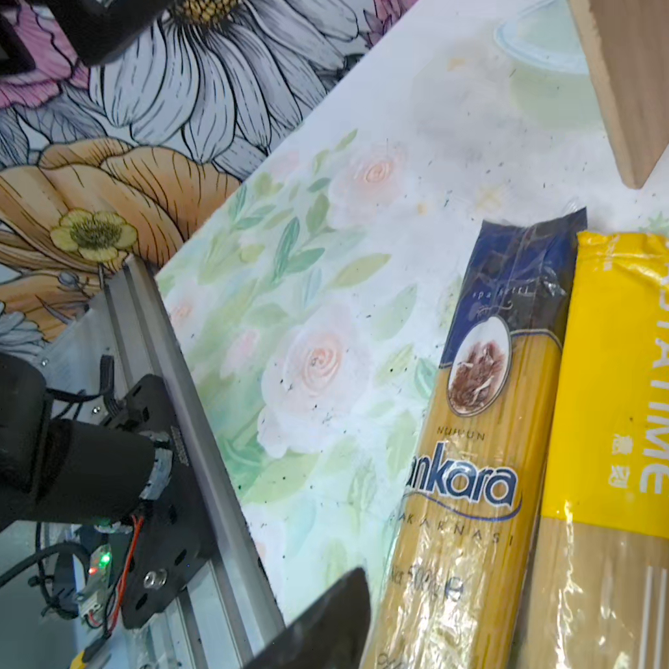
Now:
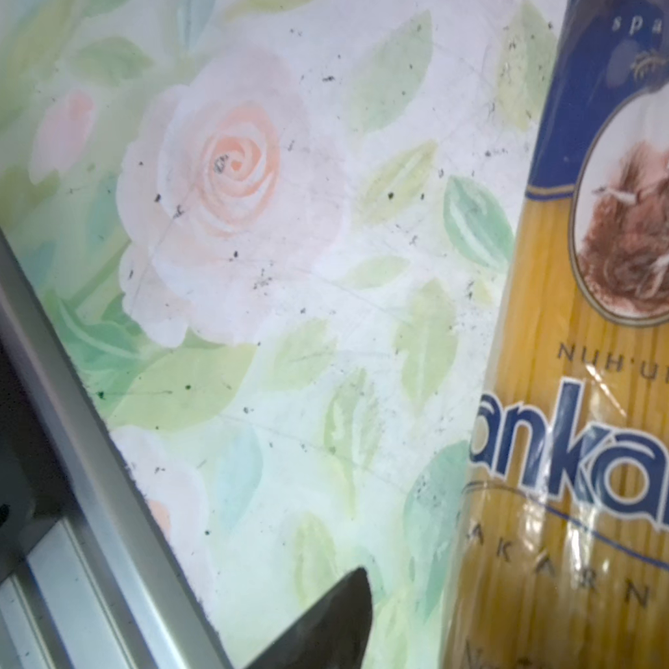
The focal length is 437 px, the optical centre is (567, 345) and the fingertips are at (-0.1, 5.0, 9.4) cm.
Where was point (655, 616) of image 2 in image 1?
[466, 539]
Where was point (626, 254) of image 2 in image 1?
[466, 388]
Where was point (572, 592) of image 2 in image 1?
[434, 533]
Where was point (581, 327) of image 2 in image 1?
[448, 419]
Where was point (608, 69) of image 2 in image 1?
[469, 314]
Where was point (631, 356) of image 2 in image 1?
[464, 429]
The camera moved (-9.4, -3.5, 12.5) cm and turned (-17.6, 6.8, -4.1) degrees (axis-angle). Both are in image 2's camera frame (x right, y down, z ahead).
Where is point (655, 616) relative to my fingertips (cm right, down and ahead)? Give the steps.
Match in image 1: (466, 539)
Lens distortion: small
Without the rotation = (466, 539) rotated by (17.6, -6.8, 4.1) degrees = (411, 389)
Disparity in x = 411 - 655 = -244 px
Pixels from centre = 411 - 567 = -156 px
Depth = (focal length × move right - pixels from centre × move ahead) / disparity = (437 × (-9.4) - (-156) × 12.5) / (-244) = (-4107.8 - (-1950)) / (-244) = -2157.8 / (-244) = 8.8 cm
Right of the camera ≈ 1.8 cm
Down from the camera ≈ 5.1 cm
From the fingertips = (right, down, depth) - fingertips = (1.8, 5.1, 8.8) - (-0.1, 5.0, 9.4) = (1.9, 0.1, -0.6) cm
Would closing now pinch that exact spot? yes
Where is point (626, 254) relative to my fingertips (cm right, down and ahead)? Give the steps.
Match in image 1: (466, 388)
Lens distortion: small
Without the rotation = (466, 388) rotated by (17.6, -6.8, 4.1) degrees = (408, 241)
Disparity in x = 408 - 626 = -218 px
Pixels from centre = 408 - 567 = -159 px
Depth = (focal length × move right - pixels from centre × move ahead) / disparity = (437 × (-9.4) - (-159) × 12.5) / (-218) = (-4107.8 - (-1987.5)) / (-218) = -2120.3 / (-218) = 9.7 cm
Right of the camera = (x - centre x) × depth / focal length = (626 - 567) × 9.7 / 437 = 1.3 cm
Down from the camera = (y - centre y) × depth / focal length = (254 - 345) × 9.7 / 437 = -2.0 cm
From the fingertips = (right, down, depth) - fingertips = (1.3, -2.0, 9.7) - (-0.1, 5.0, 9.4) = (1.4, -7.0, 0.3) cm
Would closing now pinch that exact spot? no
